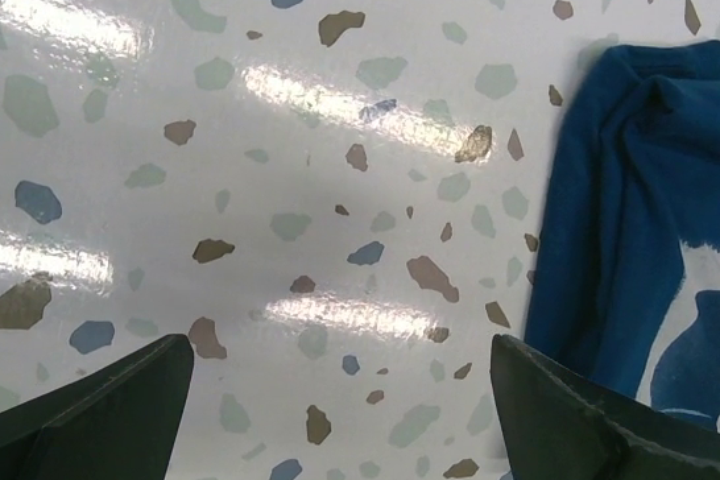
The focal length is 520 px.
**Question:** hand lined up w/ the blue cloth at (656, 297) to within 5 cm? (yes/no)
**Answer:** No

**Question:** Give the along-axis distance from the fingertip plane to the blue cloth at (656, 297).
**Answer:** 50 mm

